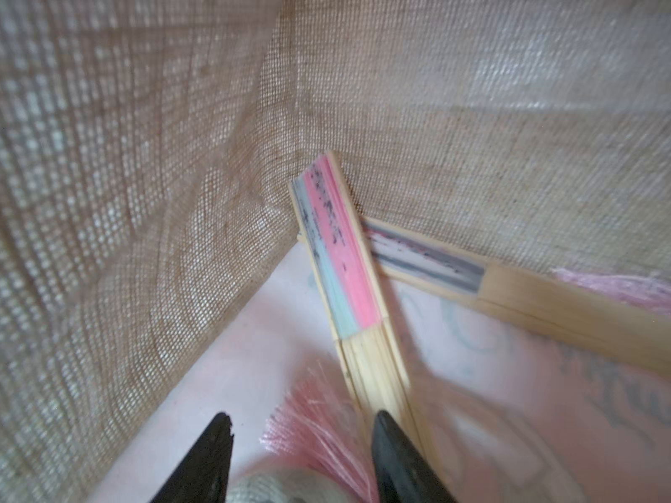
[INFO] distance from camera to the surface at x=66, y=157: 6.0 cm
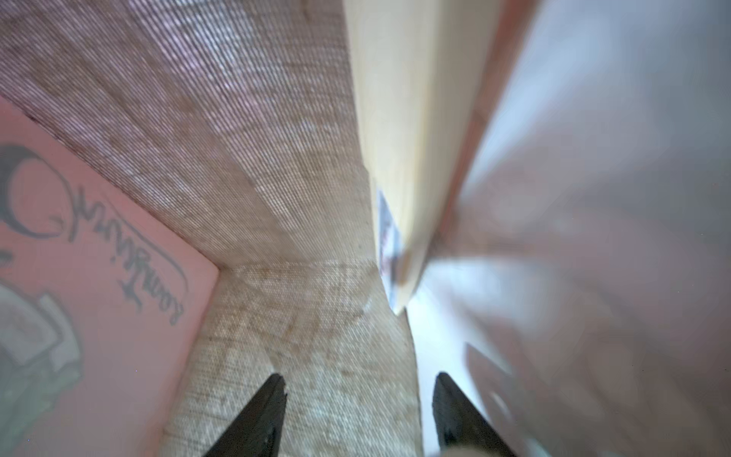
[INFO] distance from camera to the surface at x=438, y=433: 8.9 cm
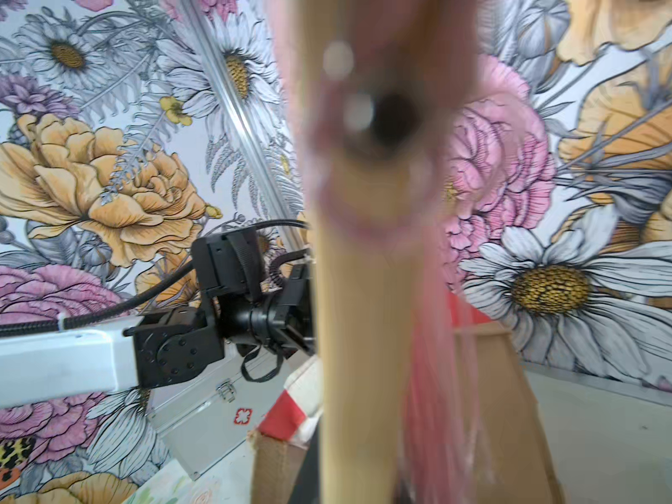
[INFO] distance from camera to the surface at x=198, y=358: 28.0 cm
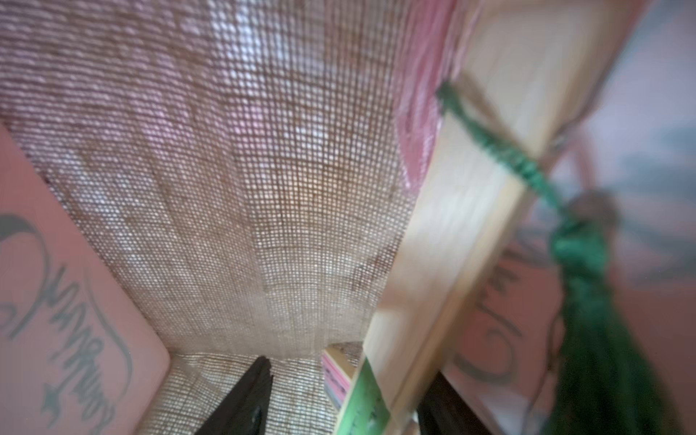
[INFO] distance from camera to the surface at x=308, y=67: 6.6 cm
